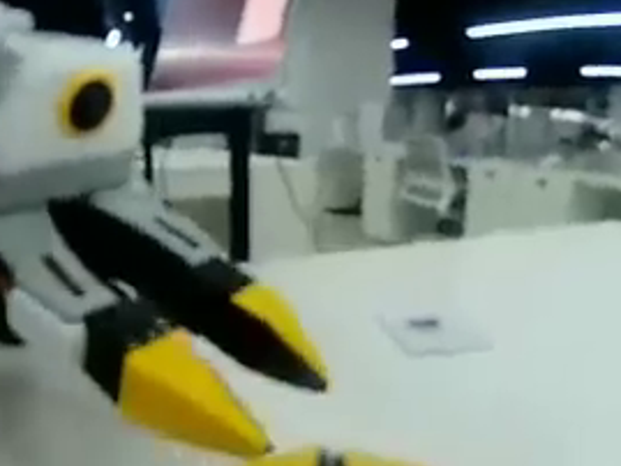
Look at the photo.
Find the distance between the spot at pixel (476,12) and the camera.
4.61 m.
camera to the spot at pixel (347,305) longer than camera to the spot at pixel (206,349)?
Yes.
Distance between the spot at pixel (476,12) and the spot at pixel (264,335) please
5.36 m.
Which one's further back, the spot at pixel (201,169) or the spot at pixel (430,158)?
The spot at pixel (430,158).
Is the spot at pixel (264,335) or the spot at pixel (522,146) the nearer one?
The spot at pixel (264,335).
